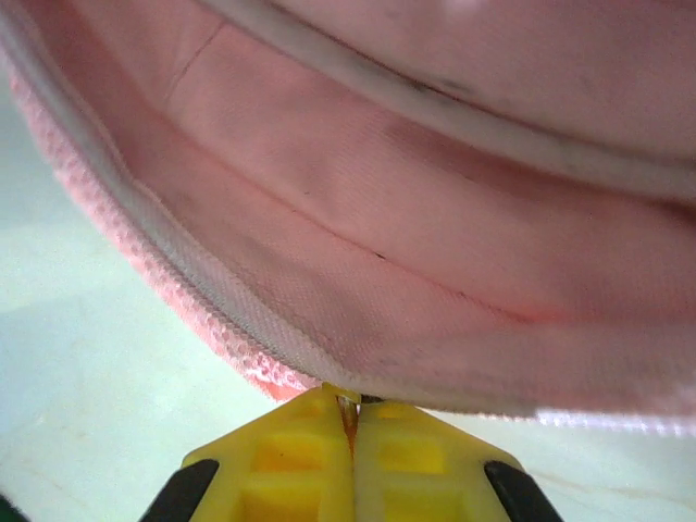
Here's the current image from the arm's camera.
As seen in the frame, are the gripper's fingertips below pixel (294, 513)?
no

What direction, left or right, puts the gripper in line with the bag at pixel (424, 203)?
right

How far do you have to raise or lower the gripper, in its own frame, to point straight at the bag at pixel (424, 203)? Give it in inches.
up by 1.4

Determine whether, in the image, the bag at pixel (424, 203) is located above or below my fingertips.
above

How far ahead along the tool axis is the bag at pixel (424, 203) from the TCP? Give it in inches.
1.6

